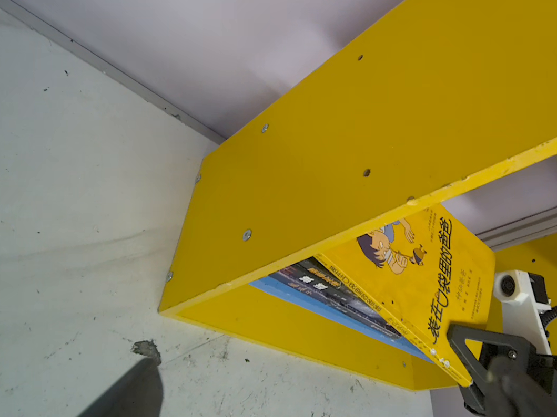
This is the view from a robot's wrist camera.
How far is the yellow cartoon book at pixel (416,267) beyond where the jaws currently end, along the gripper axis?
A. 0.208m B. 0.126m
A.
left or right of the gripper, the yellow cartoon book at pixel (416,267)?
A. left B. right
B.
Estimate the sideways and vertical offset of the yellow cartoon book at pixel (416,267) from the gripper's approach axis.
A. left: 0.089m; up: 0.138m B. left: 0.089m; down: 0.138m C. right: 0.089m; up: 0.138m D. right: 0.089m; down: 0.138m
D.
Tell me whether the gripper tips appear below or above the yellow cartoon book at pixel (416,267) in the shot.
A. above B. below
B.
